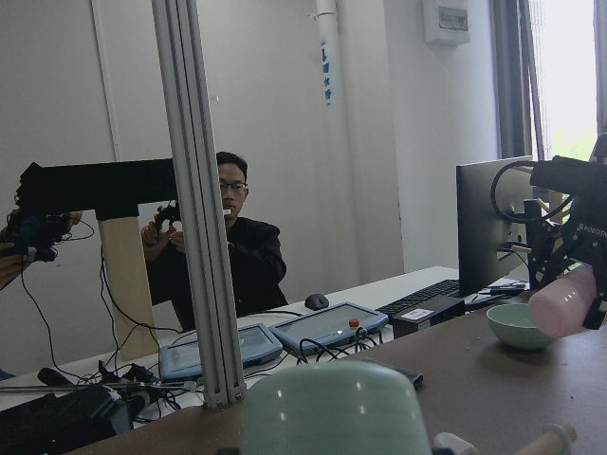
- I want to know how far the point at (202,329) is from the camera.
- Approx. 2.3 feet.
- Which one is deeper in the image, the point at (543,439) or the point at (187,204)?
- The point at (187,204).
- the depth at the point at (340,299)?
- Approx. 5.1 feet.
